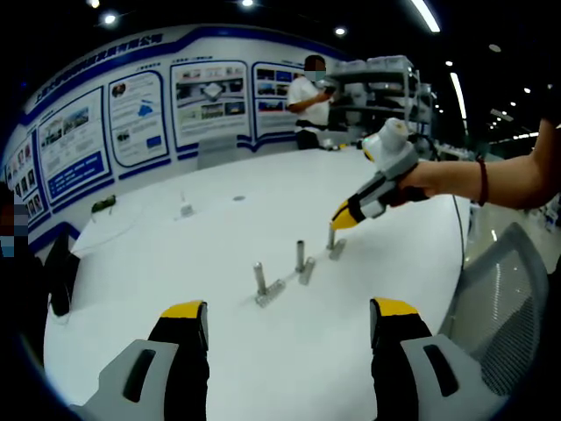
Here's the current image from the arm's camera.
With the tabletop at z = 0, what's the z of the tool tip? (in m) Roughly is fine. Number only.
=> 0.12
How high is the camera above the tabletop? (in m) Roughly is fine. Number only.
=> 0.23
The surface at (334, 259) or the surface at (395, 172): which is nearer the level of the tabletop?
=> surface at (334, 259)
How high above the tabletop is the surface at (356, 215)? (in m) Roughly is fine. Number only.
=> 0.09
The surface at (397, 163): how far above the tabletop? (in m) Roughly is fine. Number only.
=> 0.18
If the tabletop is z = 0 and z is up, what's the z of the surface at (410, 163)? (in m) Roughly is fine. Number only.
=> 0.18
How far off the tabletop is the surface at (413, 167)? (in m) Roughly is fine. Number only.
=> 0.18
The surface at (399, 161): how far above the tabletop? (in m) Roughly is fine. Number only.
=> 0.18
